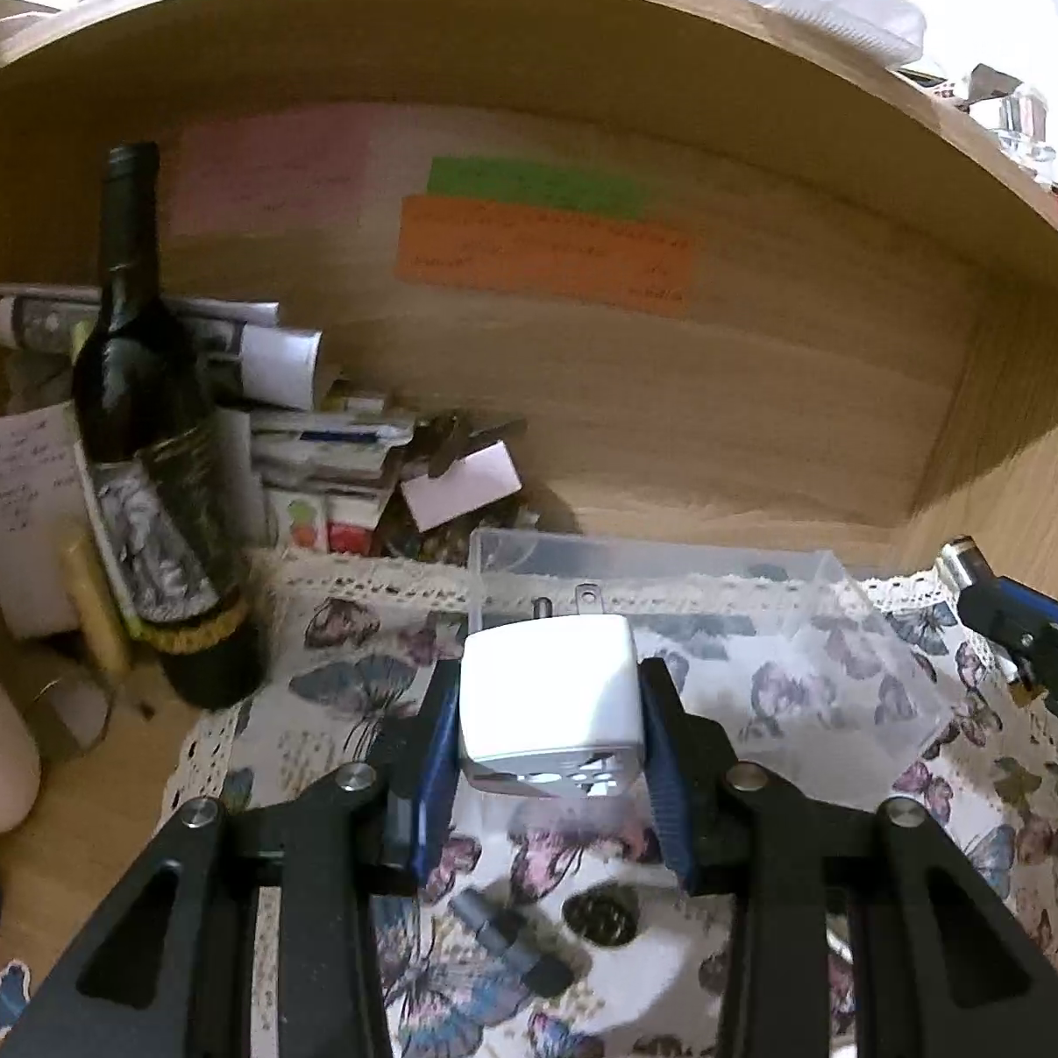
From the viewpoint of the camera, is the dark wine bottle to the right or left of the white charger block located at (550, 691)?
left
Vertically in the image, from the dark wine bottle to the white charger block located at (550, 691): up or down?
down
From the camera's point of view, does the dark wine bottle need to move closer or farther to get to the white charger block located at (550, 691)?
closer
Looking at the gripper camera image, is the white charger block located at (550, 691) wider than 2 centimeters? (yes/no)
yes
